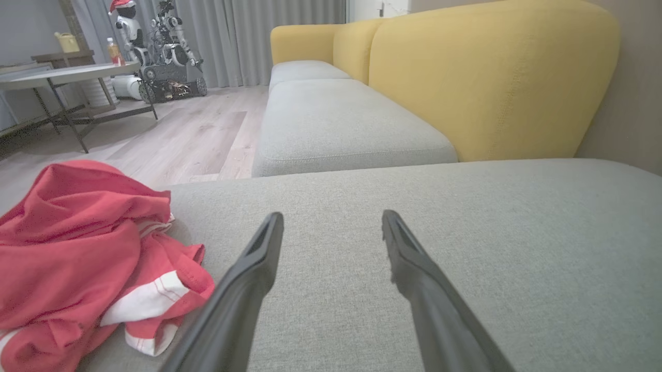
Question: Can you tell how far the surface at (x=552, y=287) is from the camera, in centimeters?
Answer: 24.1 cm

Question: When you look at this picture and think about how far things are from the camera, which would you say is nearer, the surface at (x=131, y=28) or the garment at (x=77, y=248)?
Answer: the garment at (x=77, y=248)

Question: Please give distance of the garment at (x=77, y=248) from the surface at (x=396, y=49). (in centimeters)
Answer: 125.9 cm

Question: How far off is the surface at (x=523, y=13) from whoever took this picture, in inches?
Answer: 21.1 in

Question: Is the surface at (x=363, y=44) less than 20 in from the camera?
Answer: no

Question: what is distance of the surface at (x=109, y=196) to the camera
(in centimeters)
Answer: 22.0 cm

